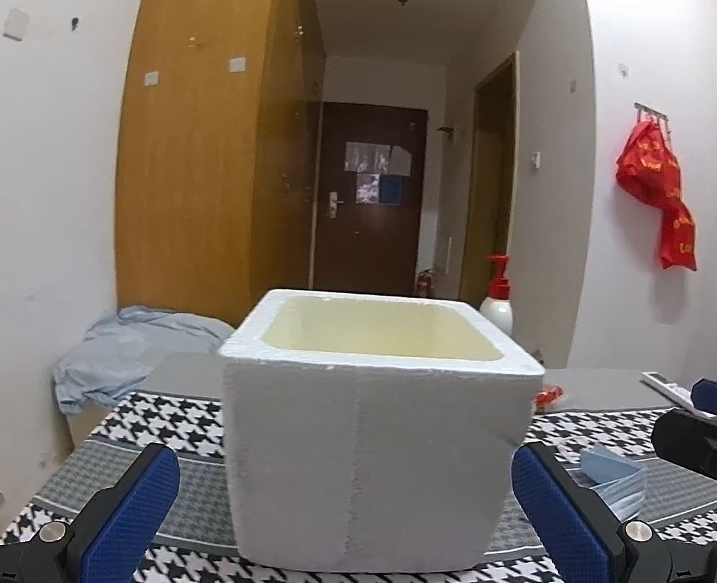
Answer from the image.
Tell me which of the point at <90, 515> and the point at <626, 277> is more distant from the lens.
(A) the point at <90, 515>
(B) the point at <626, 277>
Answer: B
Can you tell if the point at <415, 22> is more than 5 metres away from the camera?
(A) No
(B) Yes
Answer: A
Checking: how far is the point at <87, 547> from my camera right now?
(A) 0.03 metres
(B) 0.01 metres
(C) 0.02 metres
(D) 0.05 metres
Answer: D
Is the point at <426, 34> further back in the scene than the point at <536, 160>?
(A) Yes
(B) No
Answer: A
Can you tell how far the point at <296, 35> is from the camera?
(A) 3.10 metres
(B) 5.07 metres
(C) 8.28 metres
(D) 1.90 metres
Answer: D
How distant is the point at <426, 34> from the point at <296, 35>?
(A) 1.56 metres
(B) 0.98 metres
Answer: A
